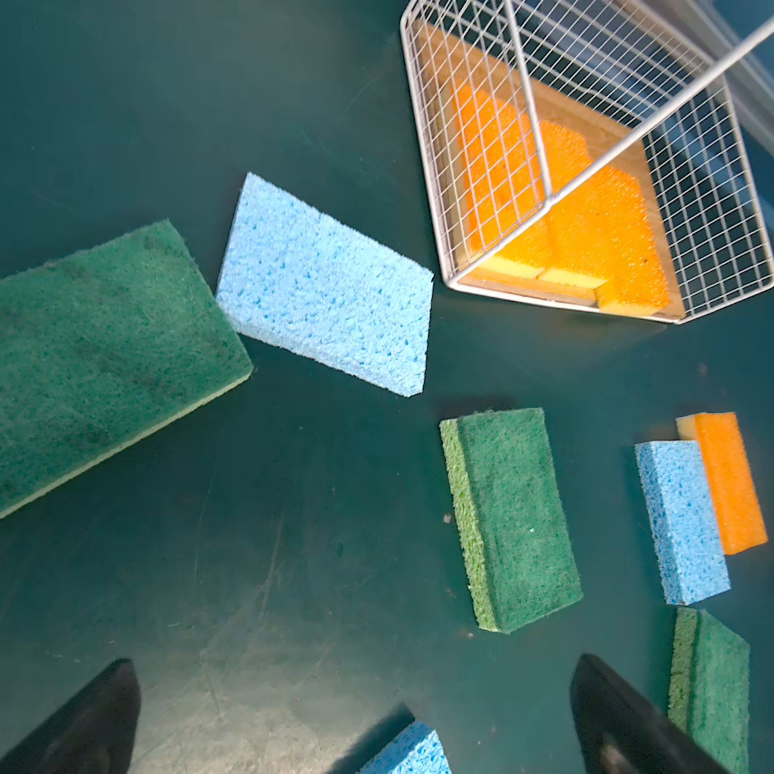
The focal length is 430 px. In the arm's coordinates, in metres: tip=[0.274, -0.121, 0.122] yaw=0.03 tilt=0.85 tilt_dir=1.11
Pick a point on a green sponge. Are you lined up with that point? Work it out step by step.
Green sponge: at (24, 375)
Spot straight below the gripper: (235, 596)
Gap right in the image ≈ -0.084 m
Gap up in the image ≈ 0.077 m
Image right, in the arm's axes = (cos(yaw), sin(yaw)) = (cos(0.03), sin(0.03)) = (1.000, 0.030)
Image up, in the arm's axes = (-sin(yaw), cos(yaw)) = (-0.030, 1.000)
Move = gap right × image right + gap up × image up = -0.084 × (1.000, 0.030) + 0.077 × (-0.030, 1.000) = (-0.086, 0.074) m
Target = tip + move = (0.274, -0.121) + (-0.086, 0.074) = (0.188, -0.047) m
Distance to move = √((-0.086)² + 0.074²) = 0.113 m
Lined up (within 0.02 m)? 0.113 ≥ 0.02, so no
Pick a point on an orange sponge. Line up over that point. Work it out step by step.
Orange sponge: at (708, 428)
Spot straight below the gripper: (235, 596)
Gap right in the image ≈ 0.393 m
Gap up in the image ≈ 0.107 m
Image right, in the arm's axes = (cos(yaw), sin(yaw)) = (cos(0.03), sin(0.03)) = (1.000, 0.030)
Image up, in the arm's axes = (-sin(yaw), cos(yaw)) = (-0.030, 1.000)
Move = gap right × image right + gap up × image up = 0.393 × (1.000, 0.030) + 0.107 × (-0.030, 1.000) = (0.390, 0.119) m
Target = tip + move = (0.274, -0.121) + (0.390, 0.119) = (0.664, -0.002) m
Distance to move = √(0.390² + 0.119²) = 0.408 m
Lined up before the move (within 0.02 m)? 0.408 ≥ 0.02, so no
